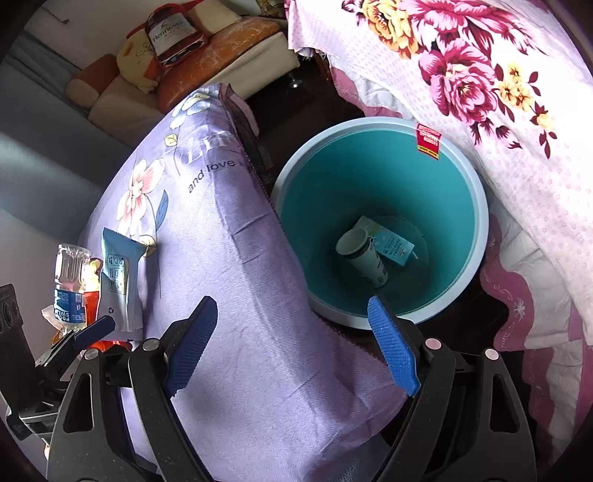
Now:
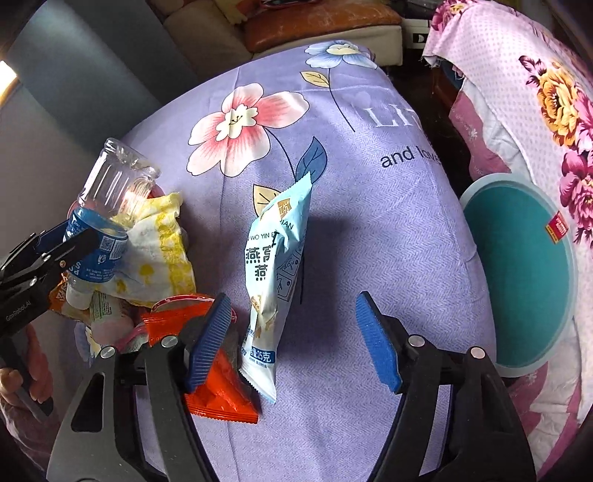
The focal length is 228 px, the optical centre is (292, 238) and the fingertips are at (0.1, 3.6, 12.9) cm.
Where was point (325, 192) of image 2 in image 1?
[166, 226]
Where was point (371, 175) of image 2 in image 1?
[185, 202]
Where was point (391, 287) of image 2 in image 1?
[196, 271]
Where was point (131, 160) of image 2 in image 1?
[75, 252]
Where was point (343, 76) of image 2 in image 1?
[184, 130]
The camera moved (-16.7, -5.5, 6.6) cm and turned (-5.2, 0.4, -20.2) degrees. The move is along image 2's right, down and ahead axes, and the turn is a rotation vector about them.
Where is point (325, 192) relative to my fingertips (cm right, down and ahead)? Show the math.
Match in image 1: (166, 226)
Lens distortion: too large to triangulate
Depth ≈ 18.1 cm
Right of the camera = (x - centre x) · depth / focal length = (325 - 292) · 18.1 / 228 = 2.6 cm
Down from the camera = (y - centre y) · depth / focal length = (192 - 238) · 18.1 / 228 = -3.7 cm
Offset = (right, down, depth) - fingertips = (2.6, -3.7, 18.1) - (0.1, 3.6, 12.9) = (2.5, -7.3, 5.2) cm
Would closing now pinch that exact spot? no
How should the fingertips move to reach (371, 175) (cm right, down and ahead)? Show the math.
Match in image 1: (185, 202)
Lens distortion: too large to triangulate
Depth ≈ 17.4 cm
Right of the camera ≈ 6.5 cm
Down from the camera ≈ -5.2 cm
Offset = (right, down, depth) - fingertips = (6.5, -5.2, 17.4) - (0.1, 3.6, 12.9) = (6.4, -8.8, 4.5) cm
Would closing now pinch that exact spot? no
